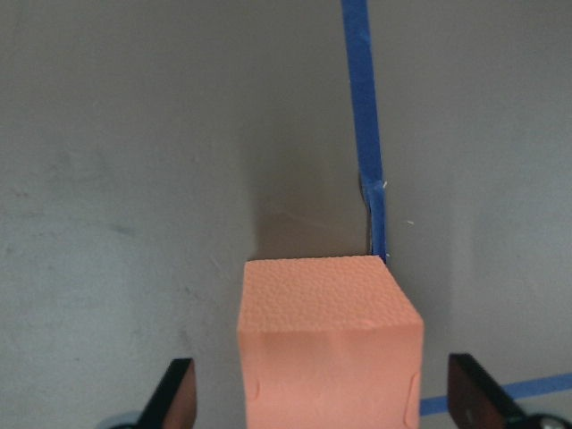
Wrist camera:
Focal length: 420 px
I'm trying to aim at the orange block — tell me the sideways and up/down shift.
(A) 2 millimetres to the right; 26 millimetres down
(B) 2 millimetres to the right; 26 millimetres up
B

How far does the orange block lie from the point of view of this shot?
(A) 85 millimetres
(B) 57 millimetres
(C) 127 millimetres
C

